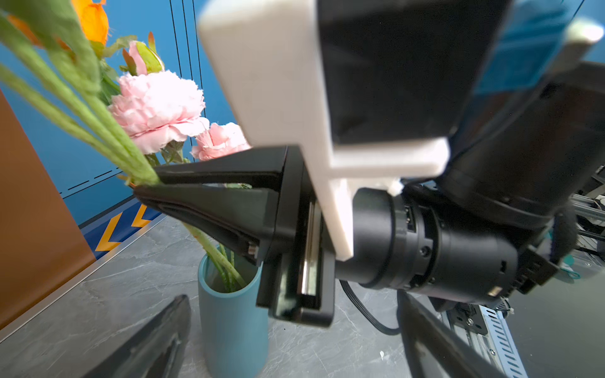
Q: Could you estimate how far the point at (501,278) is from the camera?
A: 4.4 inches
Q: Could you estimate how far the point at (155,127) is from the camera?
A: 6.1 inches
Q: Could you estimate how far the point at (394,266) is from the camera?
A: 4.2 inches
Q: Could you estimate how far the point at (81,250) is from the camera?
A: 17.6 inches
Q: Could you estimate how far the point at (164,255) is from the camera?
A: 19.2 inches
